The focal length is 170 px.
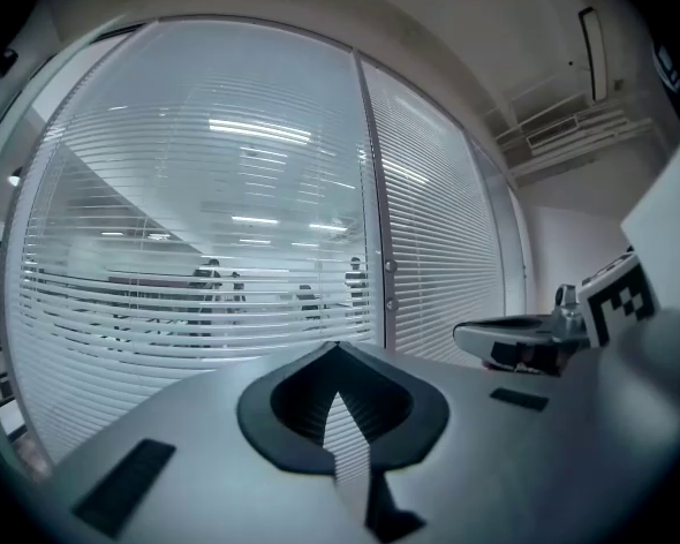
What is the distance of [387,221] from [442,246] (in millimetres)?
284

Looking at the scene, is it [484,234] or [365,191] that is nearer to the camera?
[365,191]

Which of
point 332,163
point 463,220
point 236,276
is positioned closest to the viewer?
point 236,276

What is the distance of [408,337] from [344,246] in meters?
0.31

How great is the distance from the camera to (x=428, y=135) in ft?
2.15

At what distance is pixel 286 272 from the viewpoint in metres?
0.32

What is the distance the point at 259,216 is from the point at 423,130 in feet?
2.82

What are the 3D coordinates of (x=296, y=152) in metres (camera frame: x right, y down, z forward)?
(-0.098, -0.274, 0.342)

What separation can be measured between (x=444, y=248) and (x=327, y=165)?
495mm

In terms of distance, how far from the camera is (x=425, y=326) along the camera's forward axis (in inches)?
19.71

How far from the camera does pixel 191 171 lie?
23.4 centimetres

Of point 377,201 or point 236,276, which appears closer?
point 236,276

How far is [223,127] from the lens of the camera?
10.12 inches

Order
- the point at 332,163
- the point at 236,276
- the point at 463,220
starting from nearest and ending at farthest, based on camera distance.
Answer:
the point at 236,276 < the point at 332,163 < the point at 463,220

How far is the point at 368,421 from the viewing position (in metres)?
0.08

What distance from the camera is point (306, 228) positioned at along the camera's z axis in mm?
347

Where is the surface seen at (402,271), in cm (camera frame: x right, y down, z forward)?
(17.2, -0.1, 46.3)

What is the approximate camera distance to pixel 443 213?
0.61 metres

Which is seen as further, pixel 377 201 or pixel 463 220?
pixel 463 220

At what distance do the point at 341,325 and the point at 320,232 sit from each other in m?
0.21

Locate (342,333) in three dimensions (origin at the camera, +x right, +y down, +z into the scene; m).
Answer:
(0.007, 0.135, 0.371)

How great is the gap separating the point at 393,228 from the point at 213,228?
0.42 metres

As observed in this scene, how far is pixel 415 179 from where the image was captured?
0.54m
